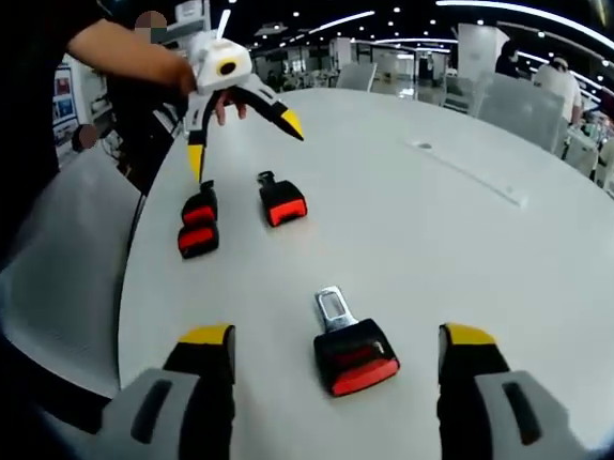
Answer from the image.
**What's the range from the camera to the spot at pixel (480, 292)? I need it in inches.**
The camera is 6.3 inches from the spot at pixel (480, 292).

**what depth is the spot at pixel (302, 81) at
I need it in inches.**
Depth: 204.1 inches.

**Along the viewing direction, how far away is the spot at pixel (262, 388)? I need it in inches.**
That's 5.3 inches.

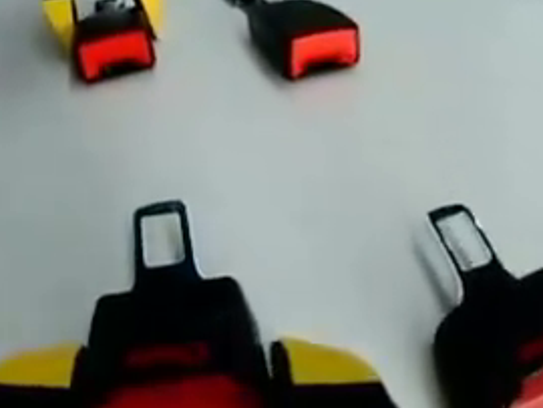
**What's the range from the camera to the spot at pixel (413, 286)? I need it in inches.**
The camera is 5.9 inches from the spot at pixel (413, 286).

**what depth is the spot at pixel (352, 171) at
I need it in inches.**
Depth: 7.4 inches.

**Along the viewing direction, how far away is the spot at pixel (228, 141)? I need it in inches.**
That's 8.0 inches.

